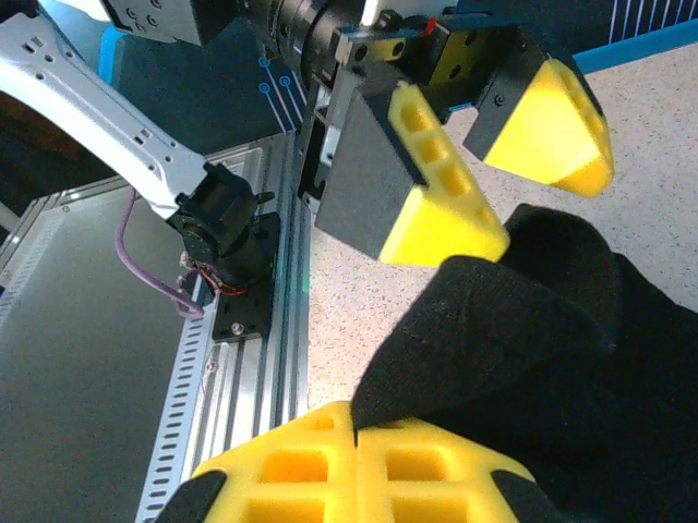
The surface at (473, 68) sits 19 cm from the camera.
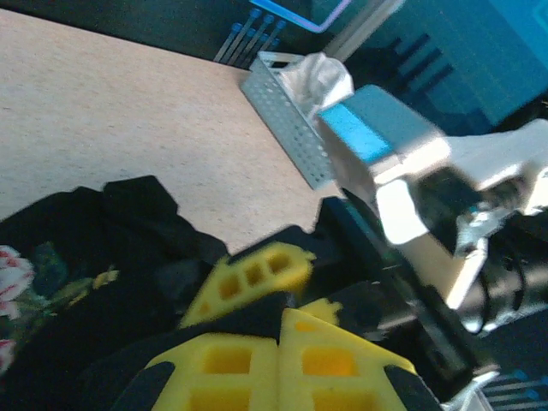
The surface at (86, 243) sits 30 cm from the camera.
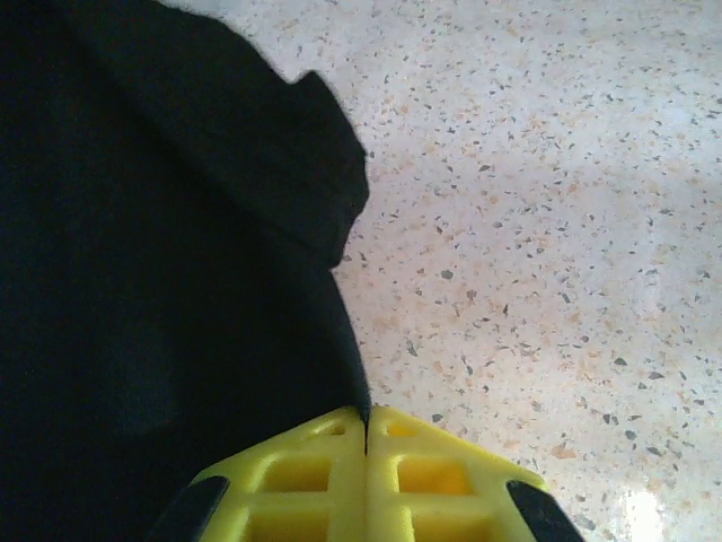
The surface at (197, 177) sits 16 cm from the camera.
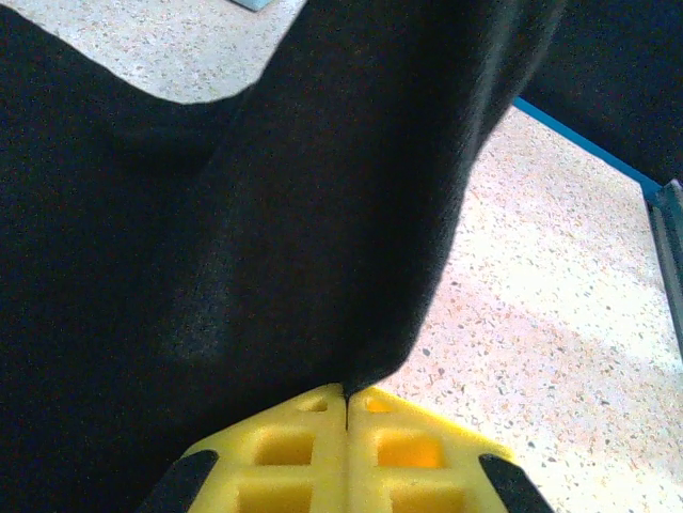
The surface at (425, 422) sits 7 cm from the camera.
